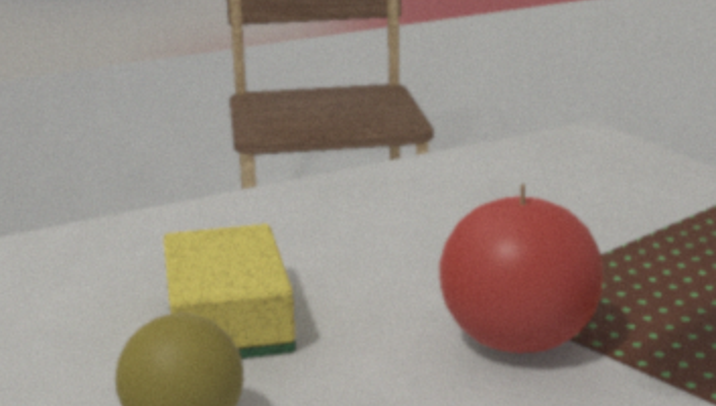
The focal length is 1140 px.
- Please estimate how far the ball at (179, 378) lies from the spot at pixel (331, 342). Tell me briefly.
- Around 131 millimeters, point to point.
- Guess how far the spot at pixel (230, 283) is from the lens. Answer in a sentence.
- It's roughly 579 millimeters from the lens.
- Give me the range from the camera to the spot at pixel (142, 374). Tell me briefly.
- 481 millimeters.
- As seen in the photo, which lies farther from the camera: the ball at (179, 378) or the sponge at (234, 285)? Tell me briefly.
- Farther: the sponge
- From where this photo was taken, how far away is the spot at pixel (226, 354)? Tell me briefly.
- Looks like 493 millimeters.
